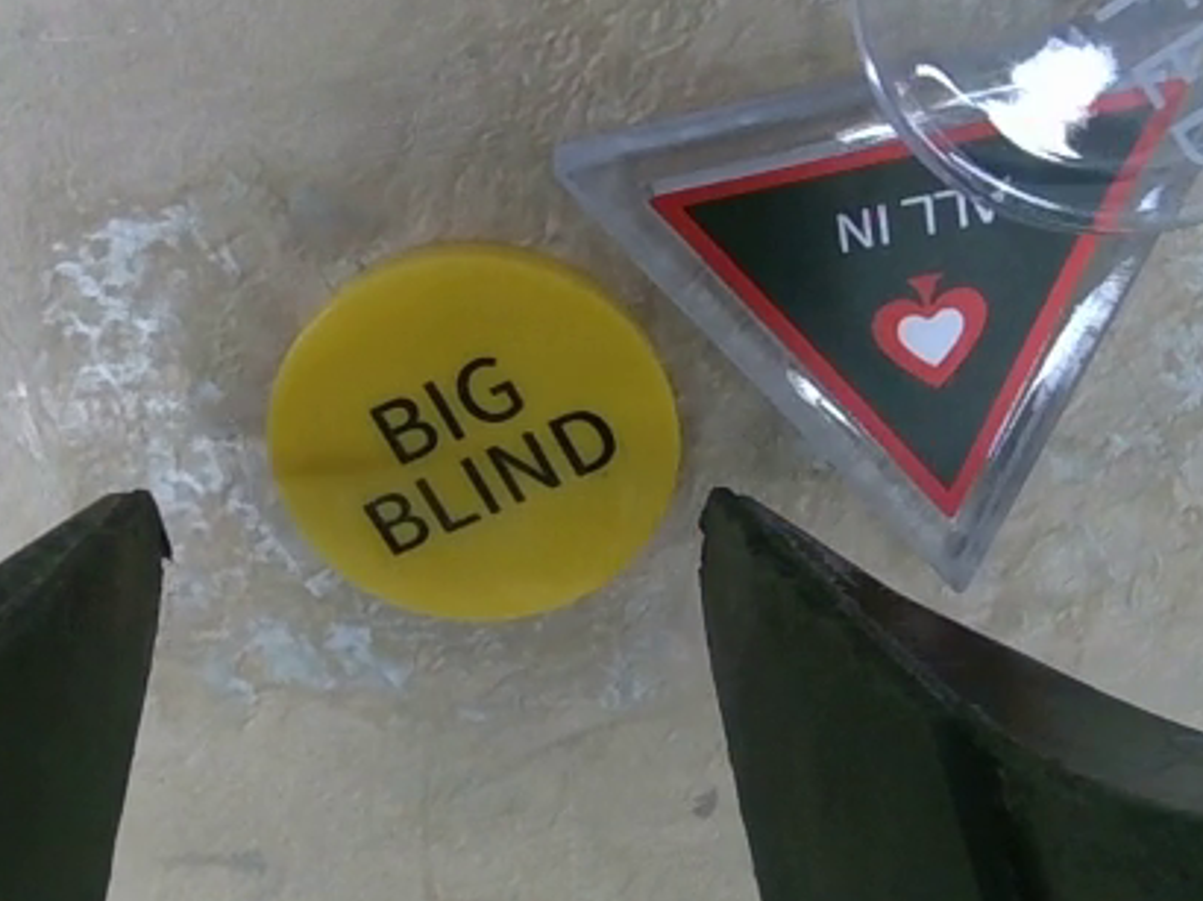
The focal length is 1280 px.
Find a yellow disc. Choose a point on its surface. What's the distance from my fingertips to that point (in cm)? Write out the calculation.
Where the fingertips would meet: at (421, 595), depth ≈ 14.8 cm
Yellow disc: at (470, 424), depth ≈ 15.3 cm
Forward = object depth − fingertip depth = 15.3 − 14.8 = 0.5 cm
Right of the fingertips ≈ 0.6 cm
Down from the fingertips ≈ -2.0 cm
Total distance = √(forward² + right² + down²) = √(0.5² + 0.6² + (-2.0)²) = 2.1 cm
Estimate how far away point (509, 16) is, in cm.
13.7
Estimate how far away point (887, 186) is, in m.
0.134
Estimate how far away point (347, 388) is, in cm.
15.3
